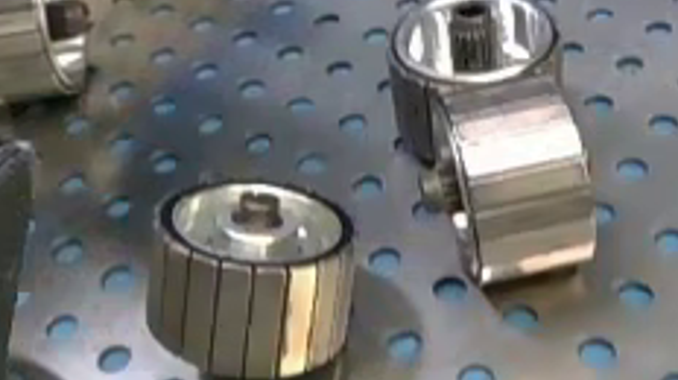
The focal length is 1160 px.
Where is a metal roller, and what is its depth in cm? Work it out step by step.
Position in the image: (252, 261)
Edge pixels: (154, 271), (349, 290)
Apparent span = √((349 - 154)² + (290 - 271)²) = 196 px
Real span ≈ 3.3 cm
Depth = focal length · real span / apparent span = 1160 · 3.3 / 196 = 19.5 cm
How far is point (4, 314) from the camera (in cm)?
9.0
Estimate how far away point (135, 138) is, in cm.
26.7
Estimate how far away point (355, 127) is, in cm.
26.2
